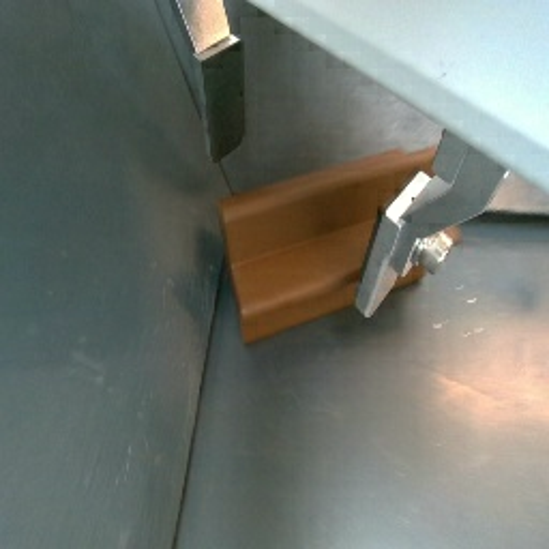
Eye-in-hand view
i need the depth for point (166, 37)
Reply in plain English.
The range from the camera to point (166, 37) is 18.9 centimeters.

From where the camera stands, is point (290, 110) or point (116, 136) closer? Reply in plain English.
Out of point (290, 110) and point (116, 136), closest to the camera is point (116, 136).

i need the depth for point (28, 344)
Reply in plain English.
The picture puts point (28, 344) at a depth of 9.8 centimeters.

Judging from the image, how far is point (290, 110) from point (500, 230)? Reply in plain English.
The distance separating point (290, 110) and point (500, 230) is roughly 13.4 centimeters.

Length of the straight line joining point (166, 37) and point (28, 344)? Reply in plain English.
distance from point (166, 37) to point (28, 344) is roughly 14.9 centimeters

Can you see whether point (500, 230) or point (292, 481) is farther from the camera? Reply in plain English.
Depth comparison of point (500, 230) and point (292, 481): the farther is point (500, 230).

